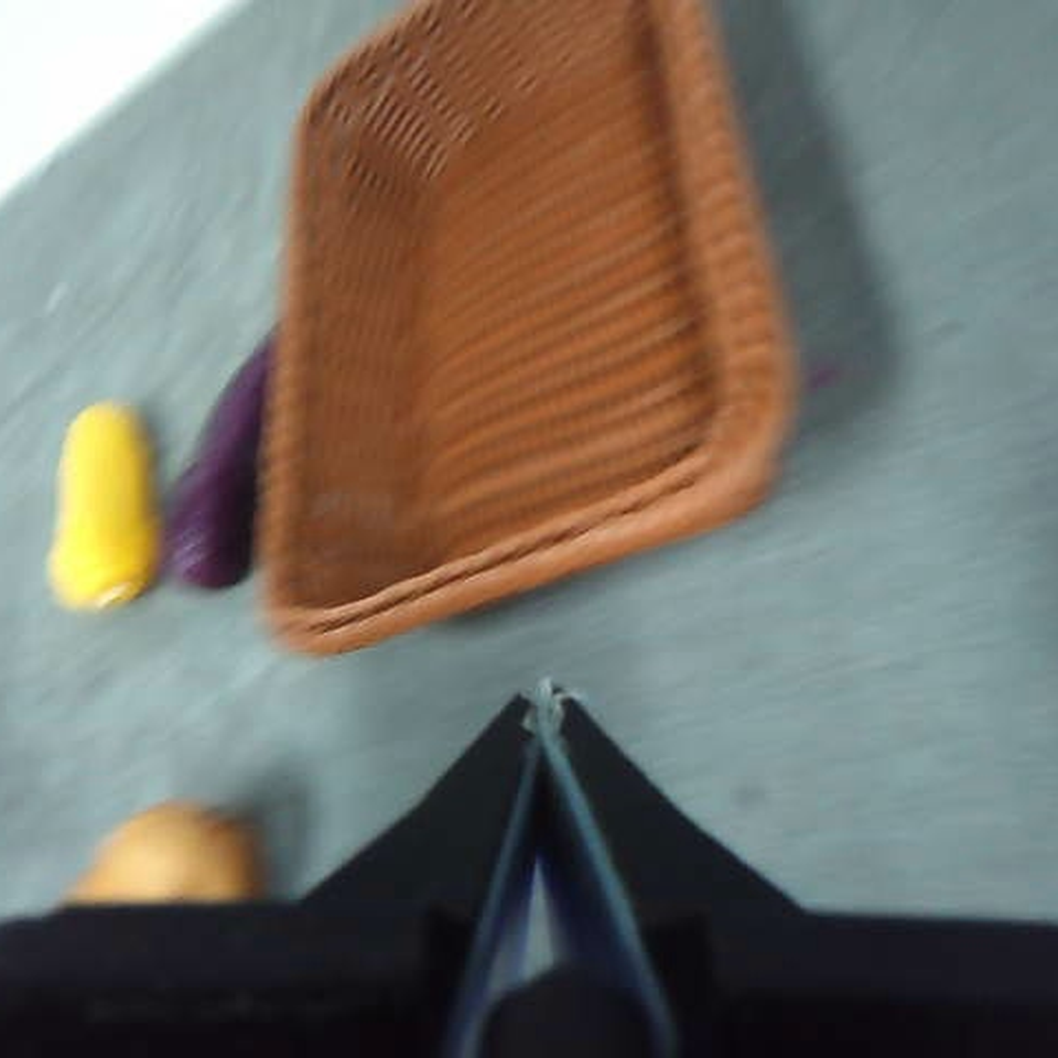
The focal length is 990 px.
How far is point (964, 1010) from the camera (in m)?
0.053
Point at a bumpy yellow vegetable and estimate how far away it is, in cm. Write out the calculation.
Position in the image: (106, 519)
Opposite edges: (60, 505), (155, 505)
Size in the image = 155 − 60 = 95 px
True size ≈ 4.9 cm
Depth = focal length × true size ÷ size in the image = 990 × 4.9 ÷ 95 = 51.1 cm
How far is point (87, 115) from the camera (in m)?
0.788
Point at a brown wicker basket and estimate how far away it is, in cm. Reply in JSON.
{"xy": [532, 384], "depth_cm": 37.6}
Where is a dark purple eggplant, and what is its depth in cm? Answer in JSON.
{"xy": [214, 494], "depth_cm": 43.5}
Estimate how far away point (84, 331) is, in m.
0.638
